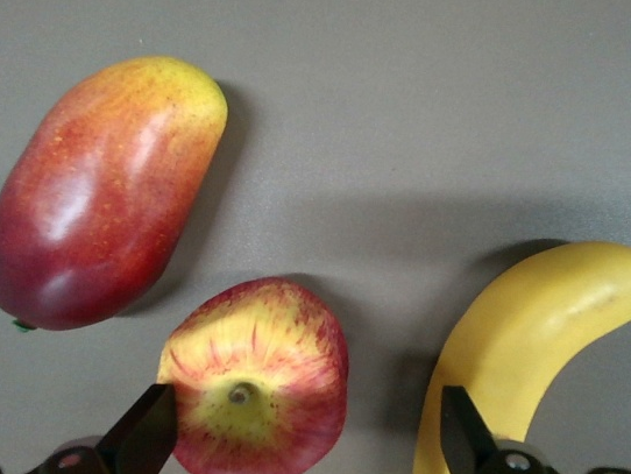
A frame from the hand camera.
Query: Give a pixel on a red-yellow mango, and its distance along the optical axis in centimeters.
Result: (x=100, y=189), 16 cm
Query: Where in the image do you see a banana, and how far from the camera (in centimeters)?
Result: (x=531, y=352), 16 cm
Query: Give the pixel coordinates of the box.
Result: I can't tell, because I don't see any box.
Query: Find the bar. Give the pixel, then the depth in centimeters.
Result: I don't see any bar in this image.
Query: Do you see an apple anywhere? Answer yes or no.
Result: yes
